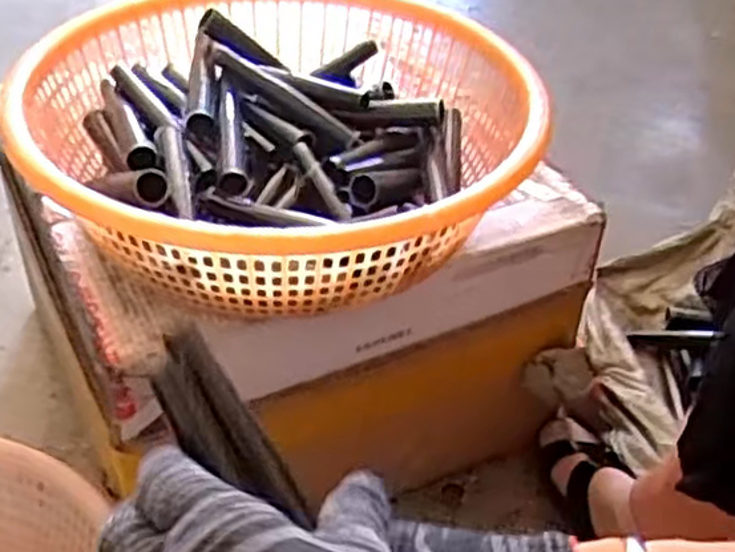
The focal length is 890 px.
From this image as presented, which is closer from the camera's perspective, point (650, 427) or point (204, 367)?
point (204, 367)

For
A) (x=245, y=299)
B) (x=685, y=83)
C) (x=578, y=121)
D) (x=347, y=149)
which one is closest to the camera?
(x=245, y=299)

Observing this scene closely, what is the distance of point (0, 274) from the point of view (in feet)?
3.630

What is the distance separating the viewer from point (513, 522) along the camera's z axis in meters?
0.881

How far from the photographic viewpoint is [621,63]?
1.618 m

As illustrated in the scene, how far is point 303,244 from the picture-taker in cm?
53.8

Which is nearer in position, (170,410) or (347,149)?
(170,410)

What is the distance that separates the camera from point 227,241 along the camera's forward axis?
53.4 centimetres

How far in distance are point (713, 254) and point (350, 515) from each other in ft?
3.271

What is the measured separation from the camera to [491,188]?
23.15 inches

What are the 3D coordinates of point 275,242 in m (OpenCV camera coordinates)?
(-0.055, -0.020, 0.536)

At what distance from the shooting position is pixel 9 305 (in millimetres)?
1061

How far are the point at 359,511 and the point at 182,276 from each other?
1.076 ft

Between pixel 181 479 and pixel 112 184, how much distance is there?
1.260 ft

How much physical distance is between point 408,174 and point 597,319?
16.89 inches

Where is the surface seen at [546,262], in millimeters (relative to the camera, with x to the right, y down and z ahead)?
(157, -12, 786)

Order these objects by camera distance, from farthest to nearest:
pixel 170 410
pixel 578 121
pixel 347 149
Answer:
pixel 578 121 → pixel 347 149 → pixel 170 410

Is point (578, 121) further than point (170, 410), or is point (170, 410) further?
point (578, 121)

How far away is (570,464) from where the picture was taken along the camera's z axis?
881 millimetres

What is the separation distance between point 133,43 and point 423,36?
0.269 metres

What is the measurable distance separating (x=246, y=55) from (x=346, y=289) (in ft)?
0.927

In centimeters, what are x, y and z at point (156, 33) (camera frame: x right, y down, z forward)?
(-19.7, -22.6, 83.0)

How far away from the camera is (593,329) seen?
1.023 metres
